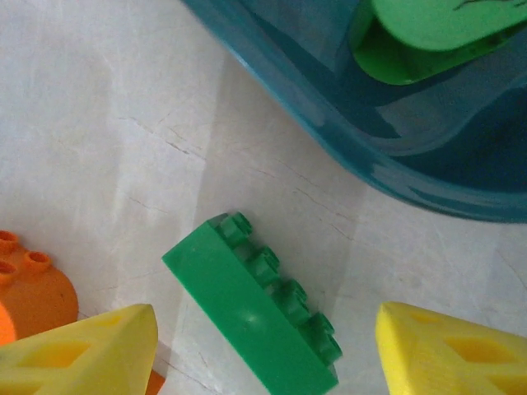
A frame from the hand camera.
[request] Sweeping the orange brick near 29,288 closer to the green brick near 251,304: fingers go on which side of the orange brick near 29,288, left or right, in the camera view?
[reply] Left.
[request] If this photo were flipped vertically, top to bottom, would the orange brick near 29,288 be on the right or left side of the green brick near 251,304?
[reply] Left.
